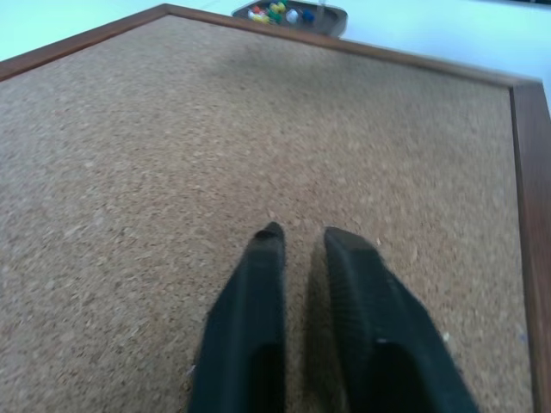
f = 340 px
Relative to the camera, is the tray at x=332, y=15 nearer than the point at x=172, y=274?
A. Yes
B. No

B

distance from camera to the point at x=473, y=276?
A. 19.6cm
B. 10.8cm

B

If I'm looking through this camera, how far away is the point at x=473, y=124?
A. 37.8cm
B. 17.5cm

B

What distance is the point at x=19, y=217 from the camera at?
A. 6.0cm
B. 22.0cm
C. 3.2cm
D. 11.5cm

D

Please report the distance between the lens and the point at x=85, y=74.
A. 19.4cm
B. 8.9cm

A

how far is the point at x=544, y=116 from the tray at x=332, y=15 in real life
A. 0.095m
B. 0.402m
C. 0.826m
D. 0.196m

D

